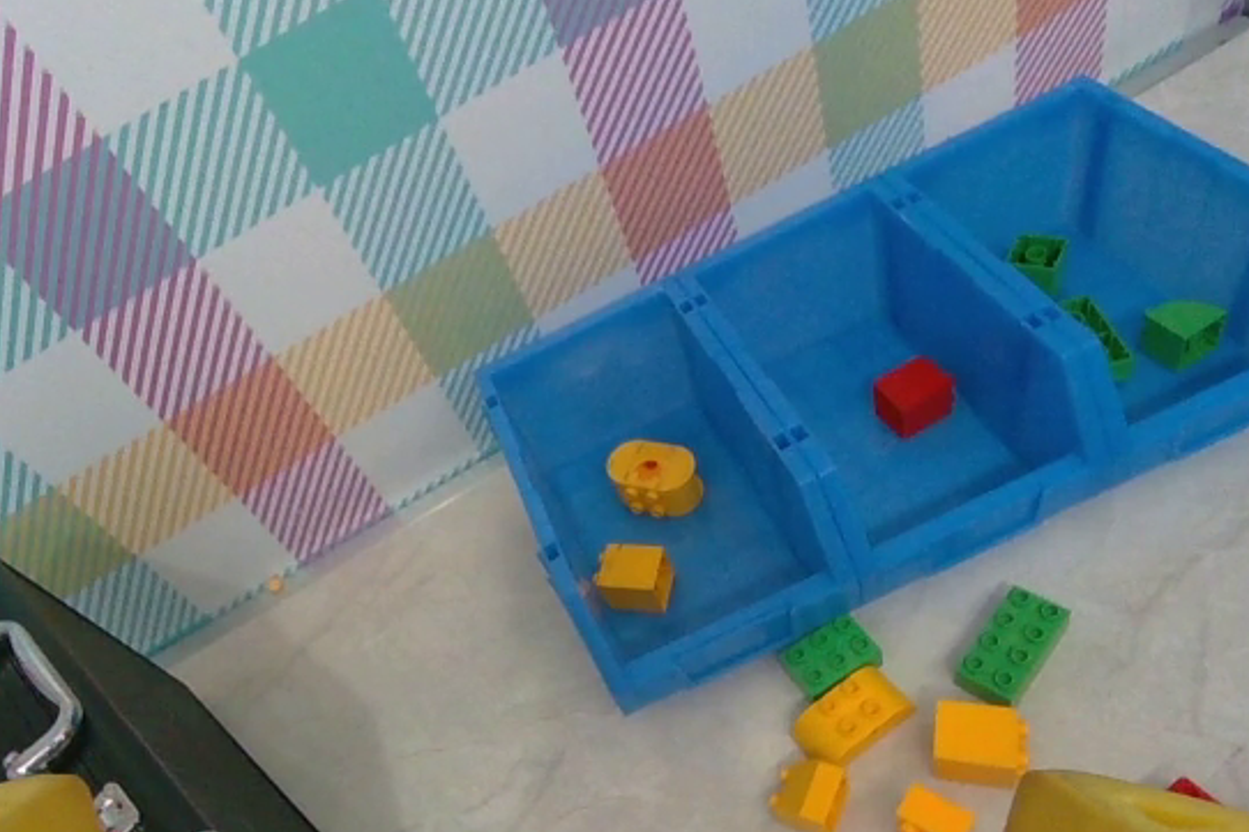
the blue bin located at (706,660) width across ... 0.152 m
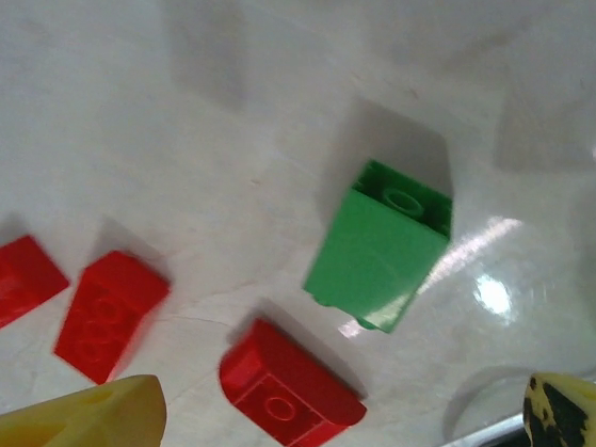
the rounded red brick located at (288,392) width across ... 0.038 m
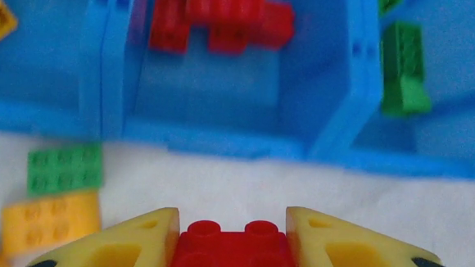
the loose green brick located at (65,167) width across ... 0.033 m
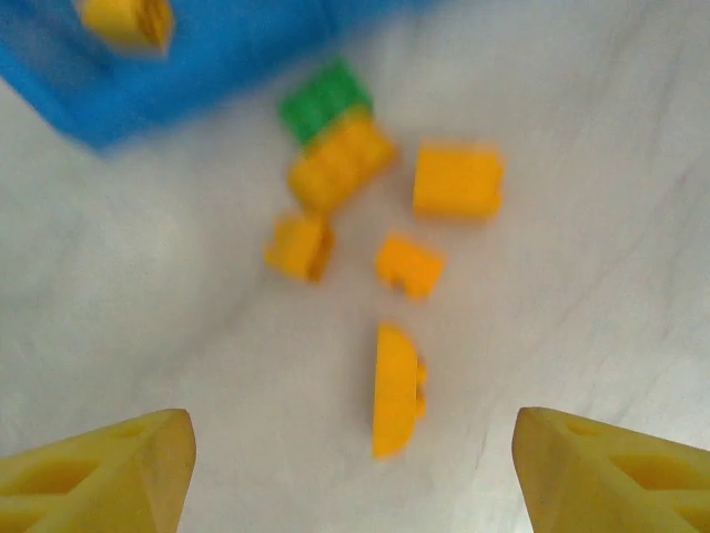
the loose lego located at (457,181) width across ... 0.042 m
